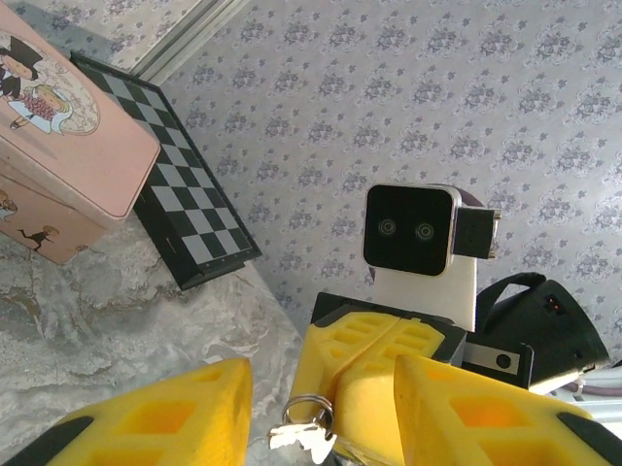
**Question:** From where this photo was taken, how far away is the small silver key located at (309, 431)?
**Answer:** 10.1 cm

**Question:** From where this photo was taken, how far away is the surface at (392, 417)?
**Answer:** 10.6 cm

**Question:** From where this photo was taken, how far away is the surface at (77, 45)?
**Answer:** 62.0 cm

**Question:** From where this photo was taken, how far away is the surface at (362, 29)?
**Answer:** 67.3 cm

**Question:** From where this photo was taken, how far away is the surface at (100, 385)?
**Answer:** 33.6 cm

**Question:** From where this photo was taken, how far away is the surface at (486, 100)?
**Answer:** 64.4 cm

